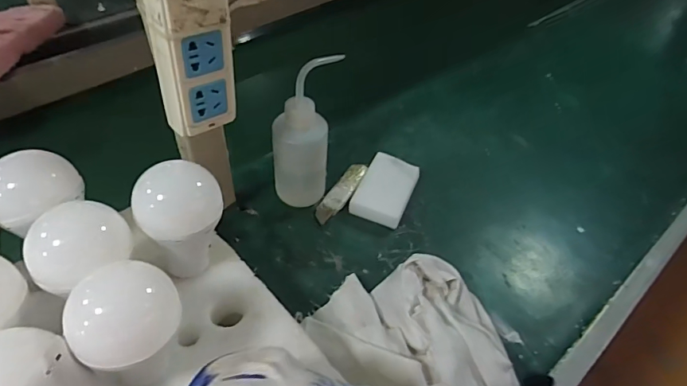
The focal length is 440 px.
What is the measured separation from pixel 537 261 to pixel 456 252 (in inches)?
3.77

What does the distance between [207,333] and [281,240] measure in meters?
0.178

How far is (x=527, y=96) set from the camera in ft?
2.512

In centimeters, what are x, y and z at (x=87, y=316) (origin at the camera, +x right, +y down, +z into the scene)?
(-15.1, 7.3, 26.1)

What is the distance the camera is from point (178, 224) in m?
0.332

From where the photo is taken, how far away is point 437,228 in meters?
0.540

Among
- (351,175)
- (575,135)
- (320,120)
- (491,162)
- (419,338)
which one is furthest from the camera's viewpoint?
(575,135)

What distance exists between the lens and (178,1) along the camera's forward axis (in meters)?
0.303

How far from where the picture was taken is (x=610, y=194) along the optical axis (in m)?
0.630

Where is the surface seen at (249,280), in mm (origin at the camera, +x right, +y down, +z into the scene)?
(-81, 76, 383)

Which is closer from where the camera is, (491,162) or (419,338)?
(419,338)

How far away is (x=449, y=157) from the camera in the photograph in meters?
0.633

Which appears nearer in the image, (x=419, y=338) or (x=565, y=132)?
(x=419, y=338)

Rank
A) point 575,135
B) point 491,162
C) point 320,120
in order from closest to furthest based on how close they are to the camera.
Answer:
point 320,120 < point 491,162 < point 575,135

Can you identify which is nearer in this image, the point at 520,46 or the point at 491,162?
the point at 491,162

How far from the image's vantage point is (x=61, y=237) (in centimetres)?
29.8

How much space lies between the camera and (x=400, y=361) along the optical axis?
1.228 feet

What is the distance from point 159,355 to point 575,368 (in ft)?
1.245

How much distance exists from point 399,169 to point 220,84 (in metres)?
0.273

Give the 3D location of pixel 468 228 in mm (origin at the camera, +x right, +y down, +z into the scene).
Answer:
(155, 43, 551)

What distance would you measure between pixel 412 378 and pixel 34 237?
0.297 meters

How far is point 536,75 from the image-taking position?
81.2cm

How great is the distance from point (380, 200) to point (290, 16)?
2.146 feet
